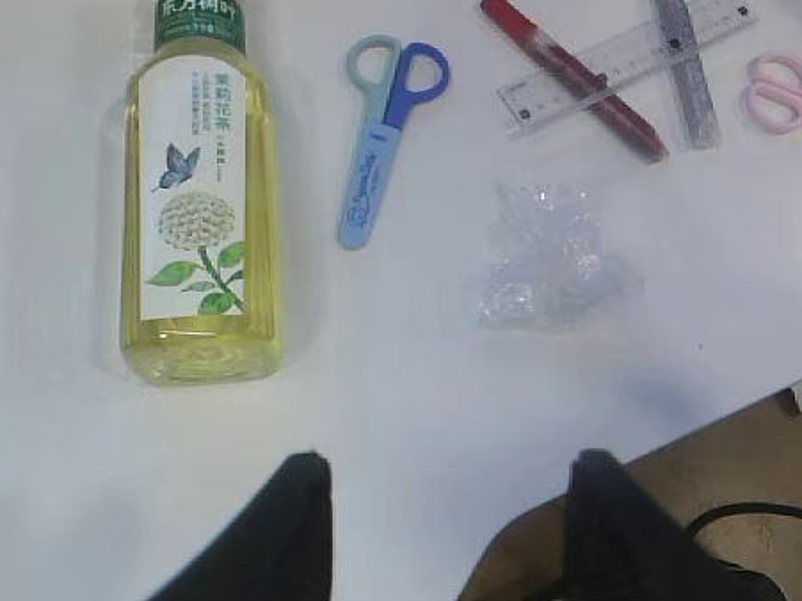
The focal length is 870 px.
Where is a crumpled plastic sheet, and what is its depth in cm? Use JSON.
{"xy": [550, 258], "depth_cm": 42.7}
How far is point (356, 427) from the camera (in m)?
0.385
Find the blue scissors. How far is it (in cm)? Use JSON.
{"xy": [381, 134], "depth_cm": 43.5}
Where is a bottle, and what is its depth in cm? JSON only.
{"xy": [203, 187], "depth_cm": 34.8}
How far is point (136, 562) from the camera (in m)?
0.352
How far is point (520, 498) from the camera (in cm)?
38.4
